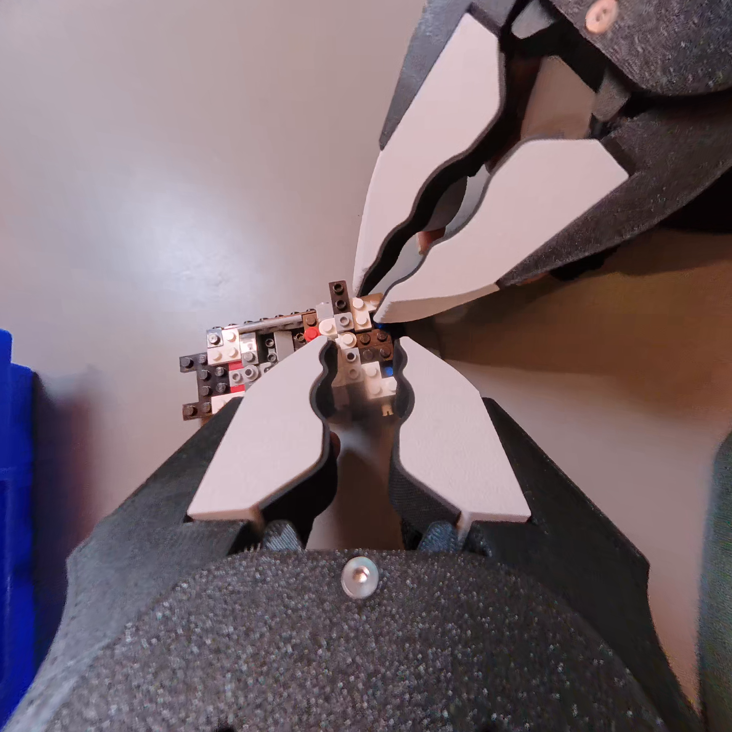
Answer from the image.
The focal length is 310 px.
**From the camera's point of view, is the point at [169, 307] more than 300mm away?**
No.

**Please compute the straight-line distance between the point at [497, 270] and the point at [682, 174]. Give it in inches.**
The 3D distance between the point at [497, 270] and the point at [682, 174] comes to 1.8in.

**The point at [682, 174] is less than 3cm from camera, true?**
No.

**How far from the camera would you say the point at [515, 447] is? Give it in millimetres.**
The point at [515, 447] sits 78mm from the camera.

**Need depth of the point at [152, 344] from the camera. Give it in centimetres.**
Measured from the camera, the point at [152, 344] is 16.5cm away.

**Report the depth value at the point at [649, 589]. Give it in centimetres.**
Along the camera's viewing axis, the point at [649, 589] is 13.2cm out.

